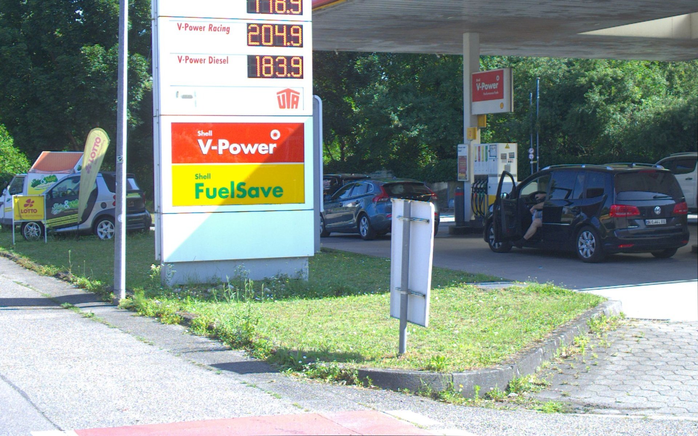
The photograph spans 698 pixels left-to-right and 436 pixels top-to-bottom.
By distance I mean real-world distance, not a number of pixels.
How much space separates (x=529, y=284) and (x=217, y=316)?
492cm

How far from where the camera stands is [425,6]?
2478cm

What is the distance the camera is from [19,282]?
18469 mm

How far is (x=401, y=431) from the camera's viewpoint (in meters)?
8.00

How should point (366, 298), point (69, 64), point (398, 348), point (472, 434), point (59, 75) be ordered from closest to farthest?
1. point (472, 434)
2. point (398, 348)
3. point (366, 298)
4. point (59, 75)
5. point (69, 64)

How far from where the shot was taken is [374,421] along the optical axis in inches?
322

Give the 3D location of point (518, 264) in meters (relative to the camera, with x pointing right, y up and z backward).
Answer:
(2.85, -0.84, -20.70)

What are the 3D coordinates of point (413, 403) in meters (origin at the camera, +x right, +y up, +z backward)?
(0.49, -1.39, -9.12)

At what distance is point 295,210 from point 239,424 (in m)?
8.25

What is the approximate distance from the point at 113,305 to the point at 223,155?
7.57 feet

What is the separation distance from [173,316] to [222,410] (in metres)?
5.15

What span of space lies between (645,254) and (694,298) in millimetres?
4445

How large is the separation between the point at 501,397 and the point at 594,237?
11263 mm

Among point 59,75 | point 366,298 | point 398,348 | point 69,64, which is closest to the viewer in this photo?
point 398,348

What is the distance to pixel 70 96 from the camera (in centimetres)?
4383

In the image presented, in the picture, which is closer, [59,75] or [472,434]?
[472,434]

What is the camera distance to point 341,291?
15613 mm

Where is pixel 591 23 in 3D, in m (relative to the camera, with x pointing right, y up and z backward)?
(5.50, 4.24, -27.96)

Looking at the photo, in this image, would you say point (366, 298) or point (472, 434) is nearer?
point (472, 434)

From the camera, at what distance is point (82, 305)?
607 inches

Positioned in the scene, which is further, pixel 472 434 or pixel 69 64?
pixel 69 64

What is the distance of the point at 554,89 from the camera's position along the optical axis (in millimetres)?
45088

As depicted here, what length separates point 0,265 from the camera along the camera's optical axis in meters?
21.9
